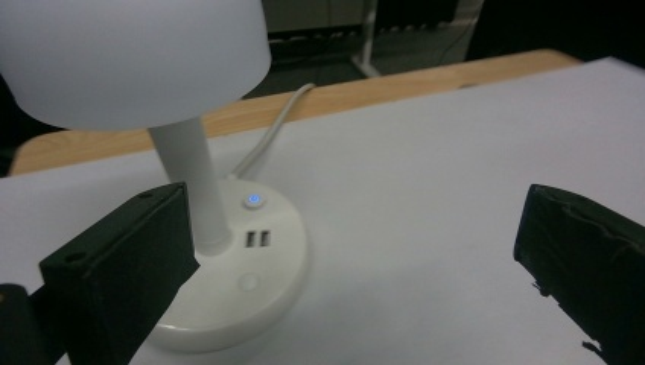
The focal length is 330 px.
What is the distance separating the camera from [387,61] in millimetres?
1763

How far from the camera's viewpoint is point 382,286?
0.21 metres

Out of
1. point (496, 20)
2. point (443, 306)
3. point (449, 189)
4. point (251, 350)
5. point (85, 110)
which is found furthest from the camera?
point (496, 20)

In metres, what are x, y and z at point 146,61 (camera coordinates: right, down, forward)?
(-0.047, -0.032, 0.087)

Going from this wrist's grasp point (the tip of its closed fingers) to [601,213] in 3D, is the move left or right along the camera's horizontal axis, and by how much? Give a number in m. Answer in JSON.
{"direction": "right", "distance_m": 0.049}

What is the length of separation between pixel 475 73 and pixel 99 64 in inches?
19.70

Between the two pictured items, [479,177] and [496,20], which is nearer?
[479,177]

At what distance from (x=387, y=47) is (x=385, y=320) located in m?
1.94

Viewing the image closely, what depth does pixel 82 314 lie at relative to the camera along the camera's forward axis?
57mm

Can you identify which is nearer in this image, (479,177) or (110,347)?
(110,347)

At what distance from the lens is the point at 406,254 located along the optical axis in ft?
0.77

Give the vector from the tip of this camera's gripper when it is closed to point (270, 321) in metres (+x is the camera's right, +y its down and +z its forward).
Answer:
(-0.038, 0.070, 0.067)

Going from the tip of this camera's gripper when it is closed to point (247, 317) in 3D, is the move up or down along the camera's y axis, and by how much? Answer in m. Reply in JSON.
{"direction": "down", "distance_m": 0.064}

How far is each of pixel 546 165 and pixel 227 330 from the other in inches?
12.44

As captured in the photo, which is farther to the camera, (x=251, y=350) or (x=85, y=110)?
(x=251, y=350)

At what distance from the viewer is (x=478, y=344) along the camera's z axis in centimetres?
19.0

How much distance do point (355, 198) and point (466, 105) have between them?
0.21 metres

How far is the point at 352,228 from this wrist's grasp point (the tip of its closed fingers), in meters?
0.14

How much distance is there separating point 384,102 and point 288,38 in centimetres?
149.3

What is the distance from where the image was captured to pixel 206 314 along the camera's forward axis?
16.9 cm

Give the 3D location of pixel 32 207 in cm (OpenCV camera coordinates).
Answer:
(-22.5, 2.0, 25.5)

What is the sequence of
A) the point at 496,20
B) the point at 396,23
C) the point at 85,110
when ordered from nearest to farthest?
the point at 85,110
the point at 496,20
the point at 396,23

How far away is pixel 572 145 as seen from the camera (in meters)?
0.34

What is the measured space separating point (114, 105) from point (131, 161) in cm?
23.6

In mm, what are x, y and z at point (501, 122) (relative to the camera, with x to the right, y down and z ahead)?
(201, -66, 365)

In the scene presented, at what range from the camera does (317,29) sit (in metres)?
1.62

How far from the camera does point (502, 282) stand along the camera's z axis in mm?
220
